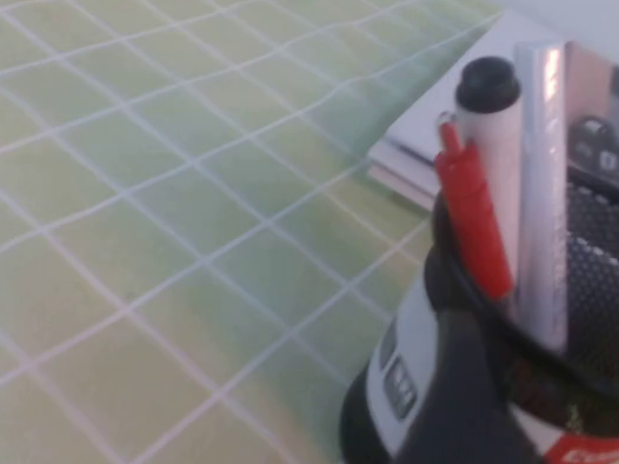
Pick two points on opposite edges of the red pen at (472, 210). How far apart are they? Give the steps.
Physical size ≈ 1.1 cm
Endpoints: (450, 216), (492, 205)
Size in pixels = √((492 − 450)² + (216 − 205)²) = 43 px
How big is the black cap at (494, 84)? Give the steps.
Physical size ≈ 1.4 cm
Endpoints: (459, 84), (519, 84)
Size in pixels = 519 − 459 = 60 px
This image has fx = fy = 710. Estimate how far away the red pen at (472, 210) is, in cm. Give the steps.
Depth = focal length × physical size ÷ size in pixels = 710 × 1.1 ÷ 43 = 18.2 cm
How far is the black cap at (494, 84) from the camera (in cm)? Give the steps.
Depth = focal length × physical size ÷ size in pixels = 710 × 1.4 ÷ 60 = 16.6 cm
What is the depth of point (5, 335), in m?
0.241
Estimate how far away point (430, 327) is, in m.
0.209
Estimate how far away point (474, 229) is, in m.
0.185
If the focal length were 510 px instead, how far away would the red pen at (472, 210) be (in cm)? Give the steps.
Depth = focal length × physical size ÷ size in pixels = 510 × 1.1 ÷ 43 = 13.0 cm
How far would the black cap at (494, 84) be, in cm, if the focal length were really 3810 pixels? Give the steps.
Depth = focal length × physical size ÷ size in pixels = 3810 × 1.4 ÷ 60 = 88.9 cm
